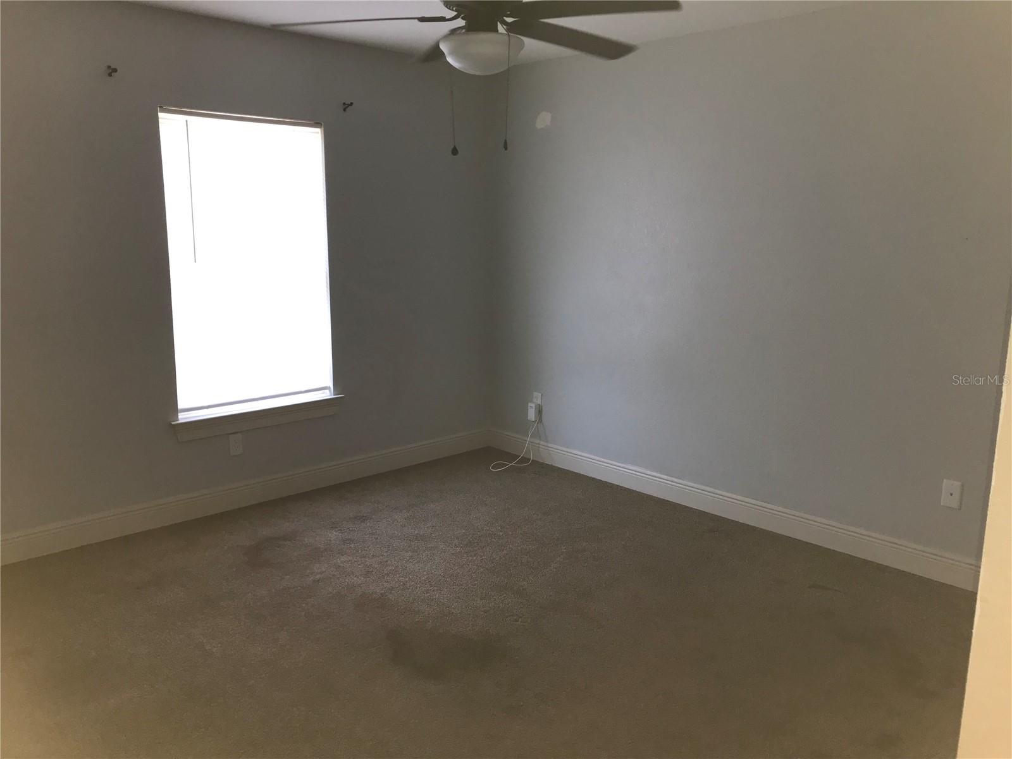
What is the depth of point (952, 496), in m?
3.490
